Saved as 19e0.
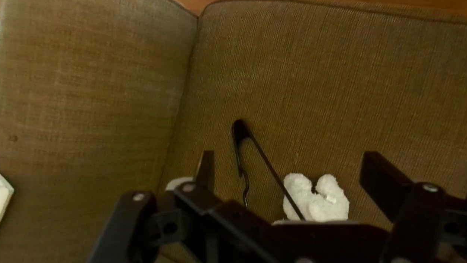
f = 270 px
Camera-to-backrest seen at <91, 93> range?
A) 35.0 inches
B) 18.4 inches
B
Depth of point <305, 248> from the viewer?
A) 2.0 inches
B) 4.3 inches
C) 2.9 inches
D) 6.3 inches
C
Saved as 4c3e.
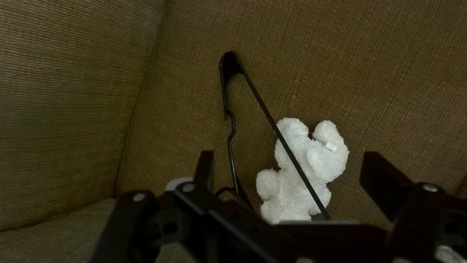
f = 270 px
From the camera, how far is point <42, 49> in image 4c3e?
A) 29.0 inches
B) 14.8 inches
B
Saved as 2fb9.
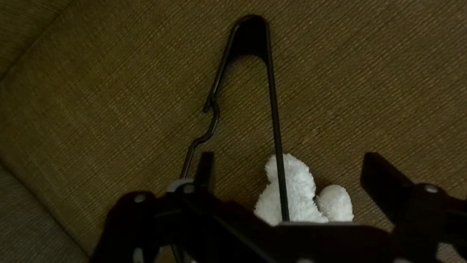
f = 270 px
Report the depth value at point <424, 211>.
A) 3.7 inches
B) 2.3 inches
A
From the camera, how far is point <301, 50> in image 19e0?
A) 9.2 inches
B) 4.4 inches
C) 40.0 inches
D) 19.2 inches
D
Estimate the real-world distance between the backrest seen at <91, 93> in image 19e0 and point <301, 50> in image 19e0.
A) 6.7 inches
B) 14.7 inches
B
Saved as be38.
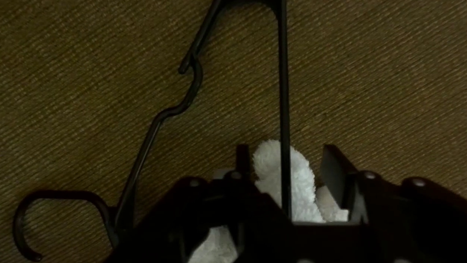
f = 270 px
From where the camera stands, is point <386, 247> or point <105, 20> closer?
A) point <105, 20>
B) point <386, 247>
B
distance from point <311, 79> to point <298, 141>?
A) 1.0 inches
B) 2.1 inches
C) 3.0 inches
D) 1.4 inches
B
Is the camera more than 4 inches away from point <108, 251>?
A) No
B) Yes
B
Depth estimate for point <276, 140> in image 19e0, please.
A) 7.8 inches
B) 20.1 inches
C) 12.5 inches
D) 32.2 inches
B
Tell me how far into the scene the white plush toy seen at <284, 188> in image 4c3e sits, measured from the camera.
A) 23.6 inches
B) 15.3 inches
B
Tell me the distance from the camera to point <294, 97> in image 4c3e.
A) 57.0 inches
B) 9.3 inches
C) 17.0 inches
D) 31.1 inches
C
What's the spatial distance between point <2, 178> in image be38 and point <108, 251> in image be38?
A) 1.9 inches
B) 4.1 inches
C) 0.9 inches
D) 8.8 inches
B
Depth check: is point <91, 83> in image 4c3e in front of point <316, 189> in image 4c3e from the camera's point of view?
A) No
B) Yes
A
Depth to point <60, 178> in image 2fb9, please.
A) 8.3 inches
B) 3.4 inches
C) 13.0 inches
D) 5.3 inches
C
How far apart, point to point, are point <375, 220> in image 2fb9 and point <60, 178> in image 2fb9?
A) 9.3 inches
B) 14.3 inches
B
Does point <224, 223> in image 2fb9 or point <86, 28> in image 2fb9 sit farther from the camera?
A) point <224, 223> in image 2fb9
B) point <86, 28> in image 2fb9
B
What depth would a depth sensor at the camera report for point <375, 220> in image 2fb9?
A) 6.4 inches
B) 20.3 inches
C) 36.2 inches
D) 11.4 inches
D
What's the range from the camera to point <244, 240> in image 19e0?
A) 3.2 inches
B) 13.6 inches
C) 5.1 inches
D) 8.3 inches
A
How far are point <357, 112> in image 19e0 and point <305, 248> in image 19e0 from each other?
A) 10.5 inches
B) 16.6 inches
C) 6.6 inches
B
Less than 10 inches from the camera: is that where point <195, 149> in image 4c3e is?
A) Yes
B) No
B
